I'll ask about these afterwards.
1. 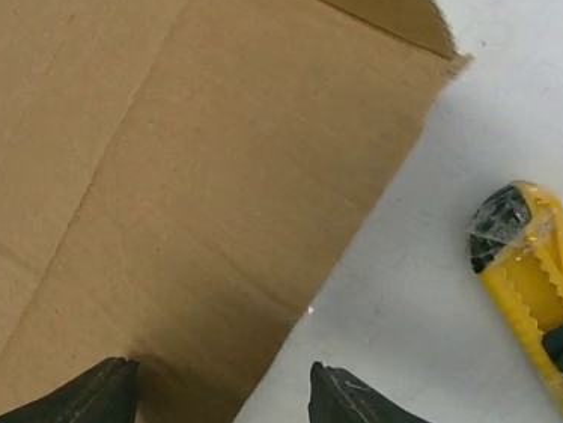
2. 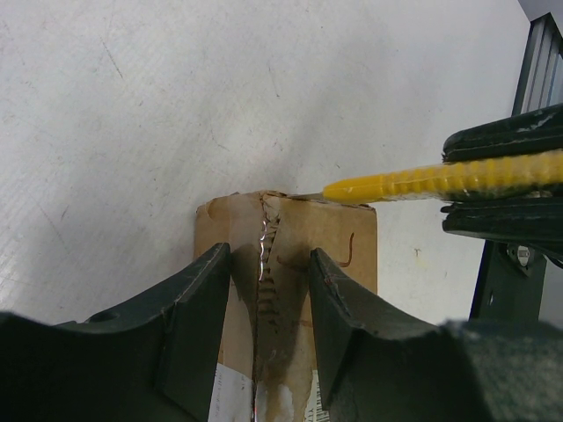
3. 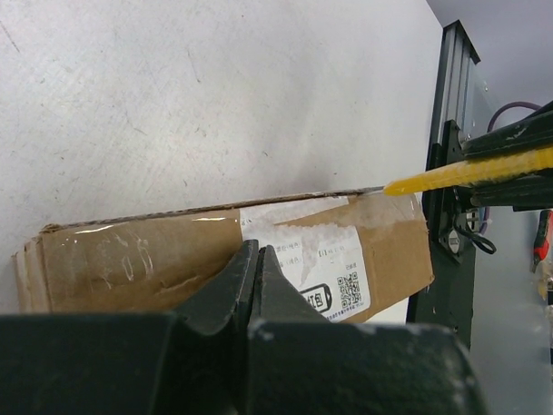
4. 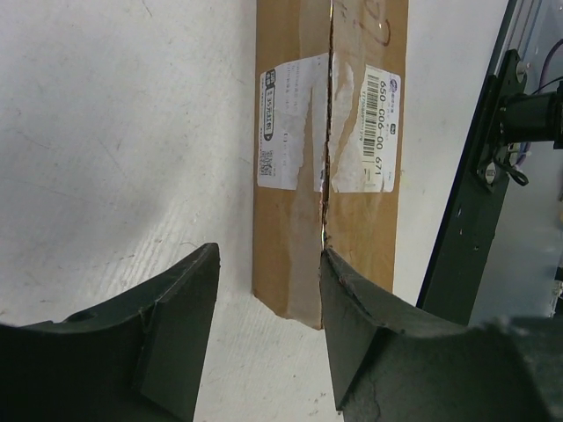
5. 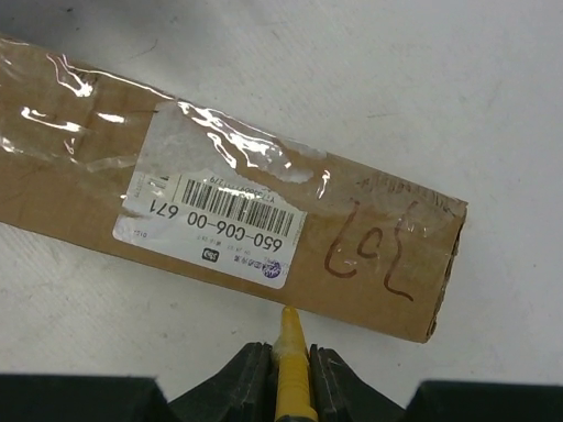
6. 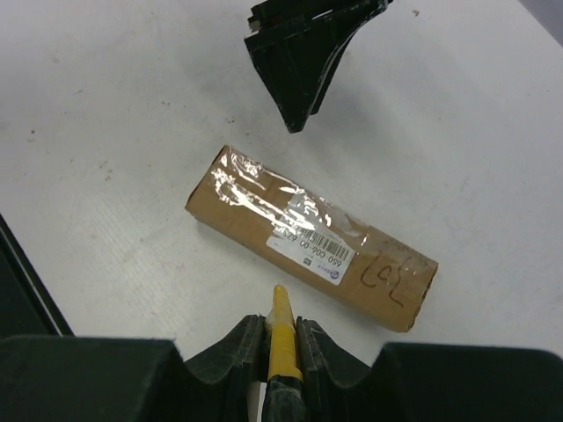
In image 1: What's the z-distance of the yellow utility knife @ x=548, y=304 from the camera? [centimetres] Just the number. 19.0
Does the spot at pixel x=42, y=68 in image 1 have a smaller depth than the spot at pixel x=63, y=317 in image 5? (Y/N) Y
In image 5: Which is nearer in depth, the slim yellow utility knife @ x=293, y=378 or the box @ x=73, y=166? slim yellow utility knife
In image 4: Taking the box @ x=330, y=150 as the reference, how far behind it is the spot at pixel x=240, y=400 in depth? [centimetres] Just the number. 6.9
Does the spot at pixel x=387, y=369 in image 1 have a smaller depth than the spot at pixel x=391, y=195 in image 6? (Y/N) Y
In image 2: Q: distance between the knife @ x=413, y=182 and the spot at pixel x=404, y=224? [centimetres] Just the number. 20.5
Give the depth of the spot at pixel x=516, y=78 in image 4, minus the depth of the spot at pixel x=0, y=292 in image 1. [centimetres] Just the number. 30.0
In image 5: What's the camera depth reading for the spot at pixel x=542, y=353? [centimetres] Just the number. 28.5
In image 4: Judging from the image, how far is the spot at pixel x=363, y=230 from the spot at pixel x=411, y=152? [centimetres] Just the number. 18.4
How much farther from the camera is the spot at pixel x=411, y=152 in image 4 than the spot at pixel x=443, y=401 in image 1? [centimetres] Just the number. 15.4
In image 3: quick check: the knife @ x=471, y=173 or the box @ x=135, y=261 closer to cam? box
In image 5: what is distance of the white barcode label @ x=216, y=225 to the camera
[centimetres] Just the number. 16.9
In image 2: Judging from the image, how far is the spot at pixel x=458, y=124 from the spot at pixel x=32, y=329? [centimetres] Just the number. 40.2
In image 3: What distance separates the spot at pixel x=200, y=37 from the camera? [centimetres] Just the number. 24.0
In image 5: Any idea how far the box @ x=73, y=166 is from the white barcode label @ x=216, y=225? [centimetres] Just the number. 6.1
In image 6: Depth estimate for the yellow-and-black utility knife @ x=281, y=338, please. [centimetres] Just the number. 11.3
